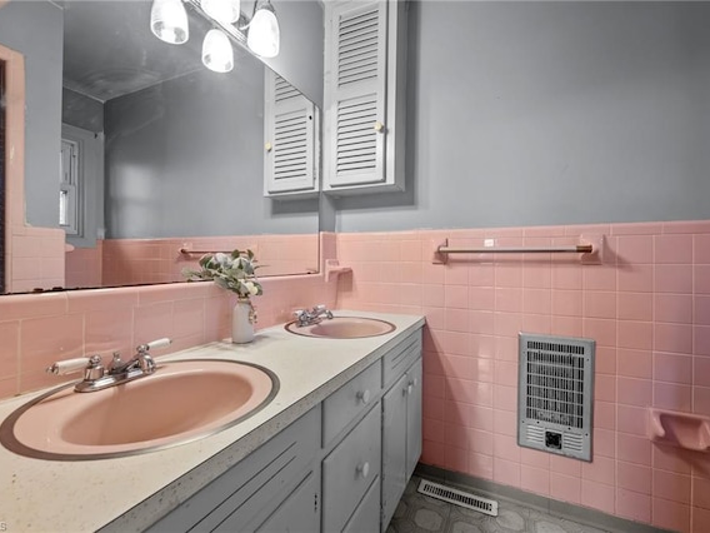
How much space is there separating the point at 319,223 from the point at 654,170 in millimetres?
1427

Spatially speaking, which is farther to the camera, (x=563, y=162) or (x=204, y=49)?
(x=563, y=162)

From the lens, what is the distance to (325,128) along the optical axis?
176cm

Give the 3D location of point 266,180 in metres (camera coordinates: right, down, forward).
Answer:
(-0.41, -0.40, 1.51)

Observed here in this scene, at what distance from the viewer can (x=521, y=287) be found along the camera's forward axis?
1.42 m

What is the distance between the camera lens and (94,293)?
2.47 ft

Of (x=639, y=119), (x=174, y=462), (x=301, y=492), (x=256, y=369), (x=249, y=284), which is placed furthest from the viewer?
(x=639, y=119)

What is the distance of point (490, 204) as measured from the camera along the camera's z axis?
1.50 m

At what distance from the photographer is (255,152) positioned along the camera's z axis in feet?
4.71

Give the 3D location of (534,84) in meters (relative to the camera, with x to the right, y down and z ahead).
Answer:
(0.79, -0.80, 1.44)

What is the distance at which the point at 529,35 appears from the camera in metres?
1.46

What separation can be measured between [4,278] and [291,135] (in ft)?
4.07

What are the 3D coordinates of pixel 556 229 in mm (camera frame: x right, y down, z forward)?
(849, -155, 1372)

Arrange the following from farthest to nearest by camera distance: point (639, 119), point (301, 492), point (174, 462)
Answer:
point (639, 119), point (301, 492), point (174, 462)

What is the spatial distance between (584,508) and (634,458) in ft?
0.96

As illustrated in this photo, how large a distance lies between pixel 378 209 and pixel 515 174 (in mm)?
668

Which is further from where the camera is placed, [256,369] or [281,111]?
[281,111]

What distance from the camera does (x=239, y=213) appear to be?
4.40ft

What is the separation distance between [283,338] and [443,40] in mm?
1609

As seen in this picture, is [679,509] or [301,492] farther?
[679,509]

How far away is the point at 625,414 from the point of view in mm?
1277

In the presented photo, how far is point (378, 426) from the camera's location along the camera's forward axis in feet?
3.52

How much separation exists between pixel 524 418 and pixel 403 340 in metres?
0.66
